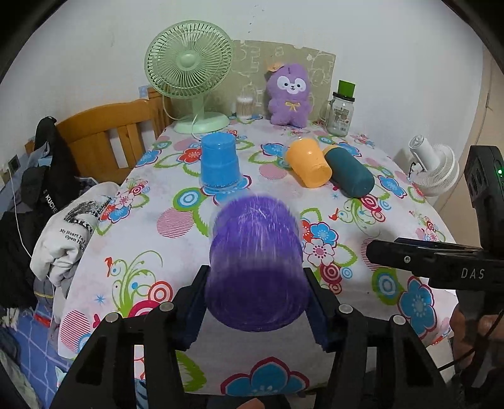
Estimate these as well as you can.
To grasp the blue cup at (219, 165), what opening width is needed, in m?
0.059

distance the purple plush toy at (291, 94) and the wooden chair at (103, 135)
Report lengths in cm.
72.1

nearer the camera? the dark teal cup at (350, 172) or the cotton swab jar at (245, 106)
dark teal cup

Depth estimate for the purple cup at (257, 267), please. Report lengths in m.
0.083

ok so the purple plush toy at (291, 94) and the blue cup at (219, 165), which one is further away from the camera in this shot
purple plush toy

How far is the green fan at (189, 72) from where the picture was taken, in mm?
331

